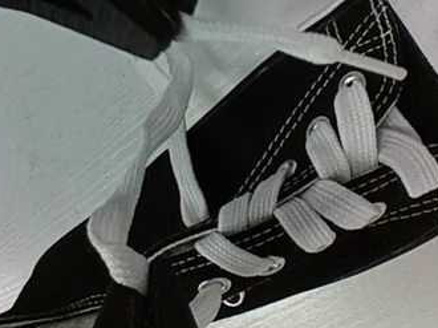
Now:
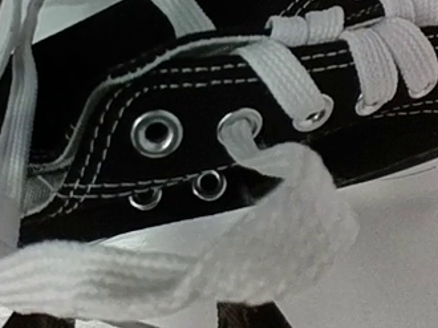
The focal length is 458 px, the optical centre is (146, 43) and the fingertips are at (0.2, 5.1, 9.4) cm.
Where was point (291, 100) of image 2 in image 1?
[240, 269]
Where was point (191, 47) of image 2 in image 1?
[165, 250]
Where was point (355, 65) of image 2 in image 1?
[288, 234]
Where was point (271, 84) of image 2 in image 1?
[221, 264]
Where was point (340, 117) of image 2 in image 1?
[296, 259]
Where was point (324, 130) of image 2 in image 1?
[286, 268]
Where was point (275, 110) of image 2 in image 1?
[233, 275]
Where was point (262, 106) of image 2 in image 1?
[225, 274]
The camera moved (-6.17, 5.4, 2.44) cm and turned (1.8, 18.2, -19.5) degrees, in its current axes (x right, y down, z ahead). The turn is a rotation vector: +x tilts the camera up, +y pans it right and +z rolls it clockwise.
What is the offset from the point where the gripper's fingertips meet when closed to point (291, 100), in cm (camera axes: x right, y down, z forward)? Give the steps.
Same point in image 1: (240, 269)
Lens distortion: large, but it mostly cancels out here
Without the rotation = (240, 269) rotated by (-1.8, -18.2, 19.5) degrees = (10, 284)
Shift in x = 10 - 291 = -281 px
Pixels from centre = 10 - 146 = -136 px
Depth = (focal length × move right - pixels from centre × move ahead) / shift = (458 × (-6.17) - (-136) × 2.44) / (-281) = (-2825.86 - (-331.84)) / (-281) = -2494.02 / (-281) = 8.9 cm
Right of the camera = (x - centre x) × depth / focal length = (291 - 146) × 8.9 / 458 = 2.8 cm
Down from the camera = (y - centre y) × depth / focal length = (100 - 43) × 8.9 / 458 = 1.1 cm
Offset = (right, down, depth) - fingertips = (2.8, 1.1, 8.9) - (0.2, 5.1, 9.4) = (2.6, -4.0, -0.5) cm
If I closed now, would that point be between the fingertips? no
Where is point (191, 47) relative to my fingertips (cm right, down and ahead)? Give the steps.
Same point in image 1: (165, 250)
Lens distortion: large, but it mostly cancels out here
Without the rotation = (165, 250) rotated by (-1.8, -18.2, 19.5) degrees = (-62, 250)
Shift in x = -62 - 191 = -253 px
Pixels from centre = -62 - 146 = -208 px
Depth = (focal length × move right - pixels from centre × move ahead) / shift = (458 × (-6.17) - (-208) × 2.44) / (-253) = (-2825.86 - (-507.52)) / (-253) = -2318.34 / (-253) = 9.2 cm
Right of the camera = (x - centre x) × depth / focal length = (191 - 146) × 9.2 / 458 = 0.9 cm
Down from the camera = (y - centre y) × depth / focal length = (47 - 43) × 9.2 / 458 = 0.1 cm
Offset = (right, down, depth) - fingertips = (0.9, 0.1, 9.2) - (0.2, 5.1, 9.4) = (0.7, -5.0, -0.2) cm
If I closed now, would that point be between the fingertips? no
